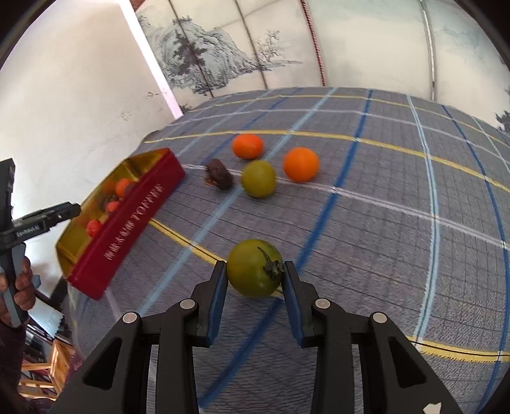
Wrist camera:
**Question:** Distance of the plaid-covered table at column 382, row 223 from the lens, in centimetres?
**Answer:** 13.8cm

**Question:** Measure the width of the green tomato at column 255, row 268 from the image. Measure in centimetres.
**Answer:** 3.2cm

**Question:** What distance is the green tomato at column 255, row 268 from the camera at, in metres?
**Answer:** 0.103m

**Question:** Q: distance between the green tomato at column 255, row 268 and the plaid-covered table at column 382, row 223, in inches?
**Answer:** 4.5in

